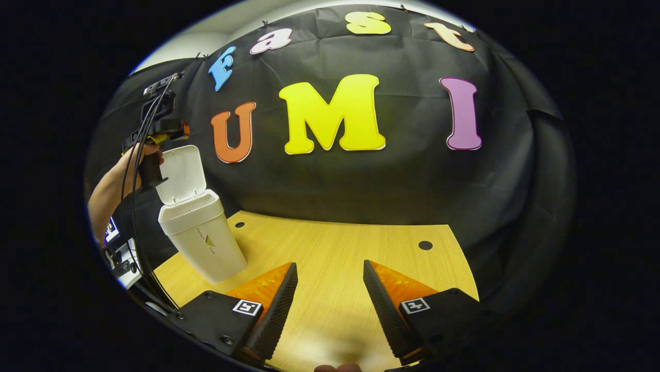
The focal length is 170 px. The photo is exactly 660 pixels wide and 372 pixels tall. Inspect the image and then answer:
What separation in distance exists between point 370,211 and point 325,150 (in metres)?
0.32

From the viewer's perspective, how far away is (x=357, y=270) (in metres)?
0.44

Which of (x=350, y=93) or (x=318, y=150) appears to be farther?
(x=318, y=150)

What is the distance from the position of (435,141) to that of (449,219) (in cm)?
37.1

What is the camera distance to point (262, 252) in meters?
0.54

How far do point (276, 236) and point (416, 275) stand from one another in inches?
21.45

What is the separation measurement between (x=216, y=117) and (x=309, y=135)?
0.57 meters

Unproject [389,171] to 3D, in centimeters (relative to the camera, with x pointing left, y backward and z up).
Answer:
(-19.6, -52.3, 7.4)

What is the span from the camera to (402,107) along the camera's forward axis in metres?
0.42

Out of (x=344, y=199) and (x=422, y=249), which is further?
(x=344, y=199)

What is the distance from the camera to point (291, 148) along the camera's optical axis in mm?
574

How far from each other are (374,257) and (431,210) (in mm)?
304

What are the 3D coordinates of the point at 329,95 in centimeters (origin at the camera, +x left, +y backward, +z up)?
(0.5, -46.5, 36.3)

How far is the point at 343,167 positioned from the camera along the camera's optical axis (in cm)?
55.7

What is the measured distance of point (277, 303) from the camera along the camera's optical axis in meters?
0.08

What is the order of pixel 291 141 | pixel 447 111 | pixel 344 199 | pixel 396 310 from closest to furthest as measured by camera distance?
1. pixel 396 310
2. pixel 447 111
3. pixel 291 141
4. pixel 344 199

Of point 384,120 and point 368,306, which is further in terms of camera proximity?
point 384,120

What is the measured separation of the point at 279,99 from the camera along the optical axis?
0.52 meters

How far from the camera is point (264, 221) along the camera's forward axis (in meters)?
0.76

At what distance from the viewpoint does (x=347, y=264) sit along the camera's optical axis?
471 millimetres

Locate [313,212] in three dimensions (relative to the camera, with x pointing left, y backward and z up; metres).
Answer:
(0.073, -0.707, -0.103)

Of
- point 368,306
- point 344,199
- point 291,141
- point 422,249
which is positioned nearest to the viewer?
point 368,306

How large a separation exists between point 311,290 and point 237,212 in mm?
705
